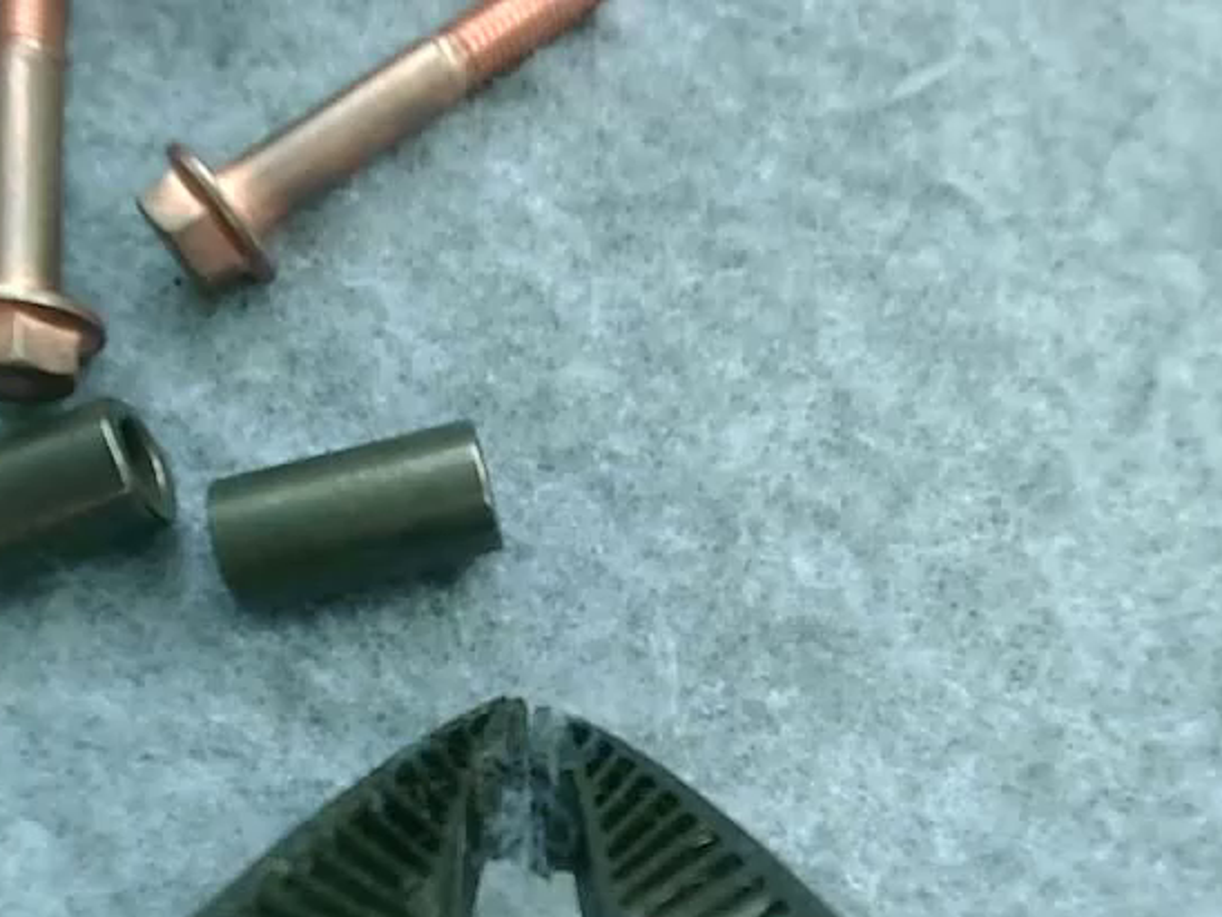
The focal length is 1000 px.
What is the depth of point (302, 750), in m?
0.14
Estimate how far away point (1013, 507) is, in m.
0.15
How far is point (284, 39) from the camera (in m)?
0.15
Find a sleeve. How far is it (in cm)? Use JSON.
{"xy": [355, 514], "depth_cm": 12.7}
